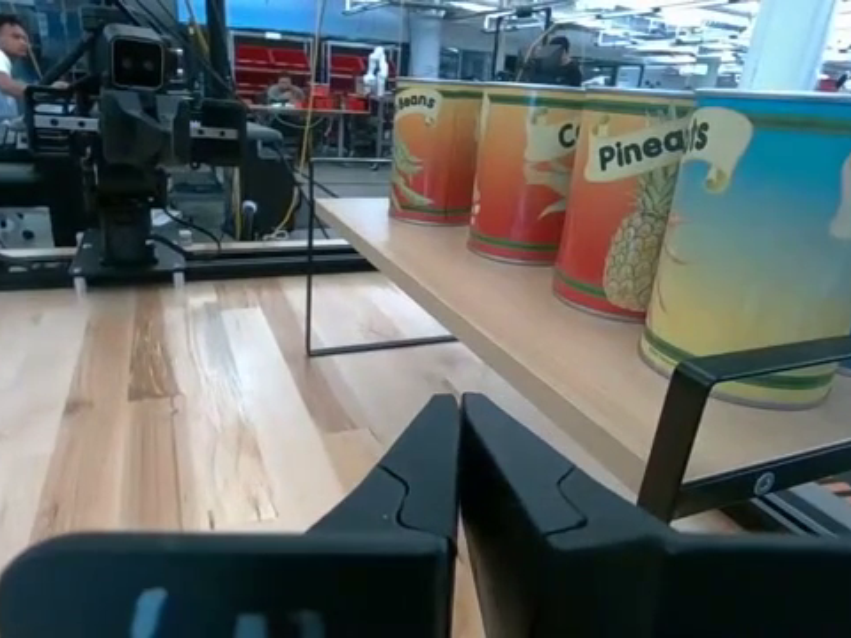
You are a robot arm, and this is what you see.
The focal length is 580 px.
From the end effector fingertips to the can at (795,165) it is 0.143 meters.
From the end effector fingertips to the orange-to-yellow label at (530,114) it is 0.254 meters.
